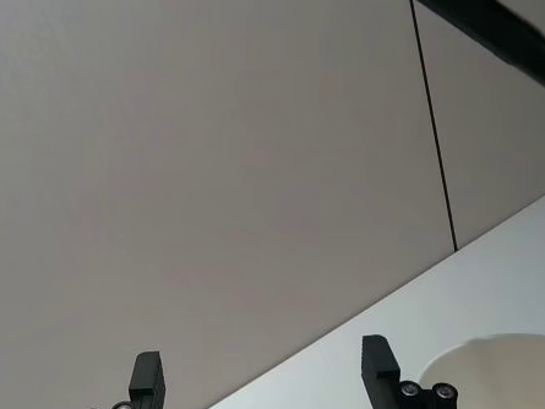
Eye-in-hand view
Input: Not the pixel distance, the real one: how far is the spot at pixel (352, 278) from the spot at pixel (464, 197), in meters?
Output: 0.168 m
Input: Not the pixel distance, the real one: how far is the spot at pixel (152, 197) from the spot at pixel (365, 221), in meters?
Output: 0.209 m
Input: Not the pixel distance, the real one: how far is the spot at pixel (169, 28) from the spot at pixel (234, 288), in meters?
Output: 0.207 m
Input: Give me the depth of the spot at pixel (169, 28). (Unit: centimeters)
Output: 33.8 cm
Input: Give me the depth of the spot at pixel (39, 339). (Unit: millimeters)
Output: 322 mm
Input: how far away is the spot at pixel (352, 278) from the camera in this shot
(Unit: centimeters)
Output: 46.4 cm
